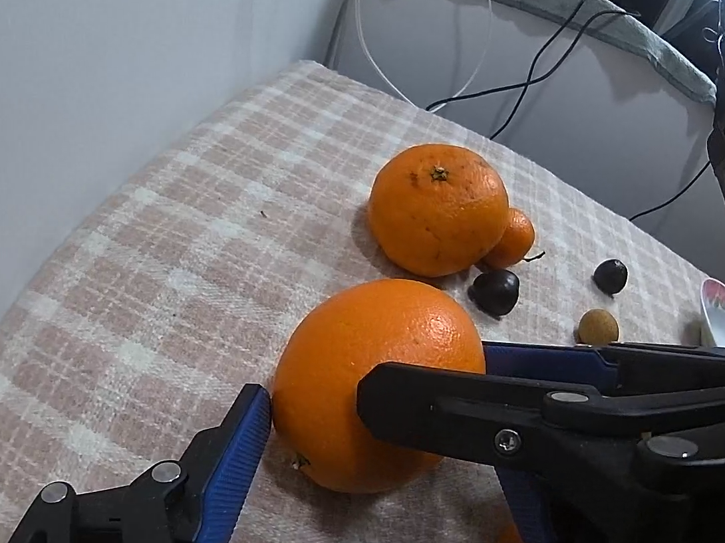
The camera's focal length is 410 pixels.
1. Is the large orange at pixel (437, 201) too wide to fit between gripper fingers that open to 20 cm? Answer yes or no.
no
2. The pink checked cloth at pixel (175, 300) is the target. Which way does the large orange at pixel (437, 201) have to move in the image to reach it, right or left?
left
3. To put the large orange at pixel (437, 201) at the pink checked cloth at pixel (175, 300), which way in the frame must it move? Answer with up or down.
down
